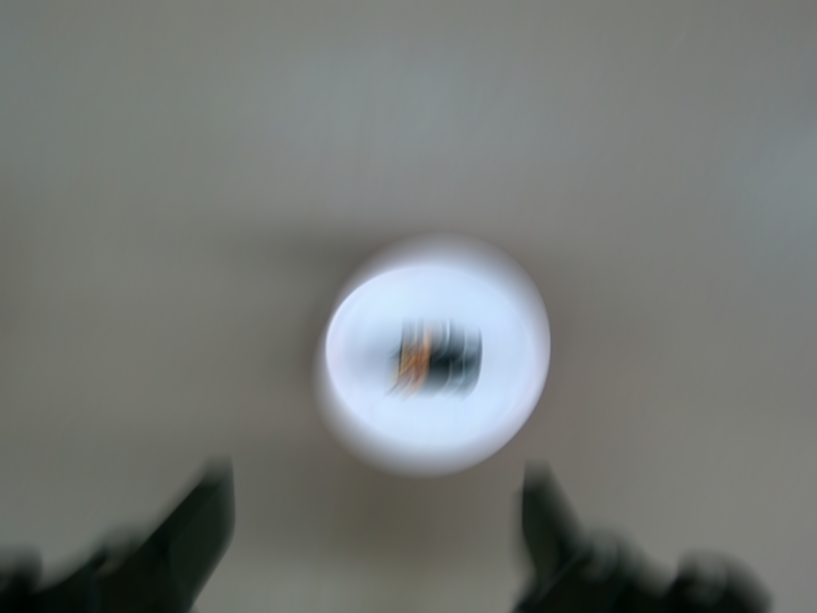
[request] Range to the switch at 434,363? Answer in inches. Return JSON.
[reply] {"answer_in": 16}
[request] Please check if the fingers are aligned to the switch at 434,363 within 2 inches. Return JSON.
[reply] {"answer": true}
